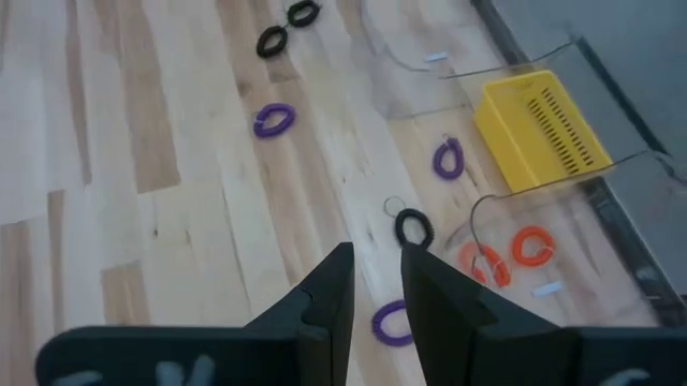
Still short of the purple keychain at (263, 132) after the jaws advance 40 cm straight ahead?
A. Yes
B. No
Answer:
B
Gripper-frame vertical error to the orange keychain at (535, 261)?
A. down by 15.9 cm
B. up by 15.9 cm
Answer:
A
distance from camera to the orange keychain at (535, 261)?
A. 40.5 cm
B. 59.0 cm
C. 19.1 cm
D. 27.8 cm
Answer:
A
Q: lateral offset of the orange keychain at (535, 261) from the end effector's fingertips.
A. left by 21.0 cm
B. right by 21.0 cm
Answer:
B
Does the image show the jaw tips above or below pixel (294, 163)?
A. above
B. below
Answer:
B
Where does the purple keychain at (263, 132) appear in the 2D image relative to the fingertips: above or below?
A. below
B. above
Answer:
B
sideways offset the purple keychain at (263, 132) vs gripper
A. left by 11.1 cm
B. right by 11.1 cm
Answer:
A
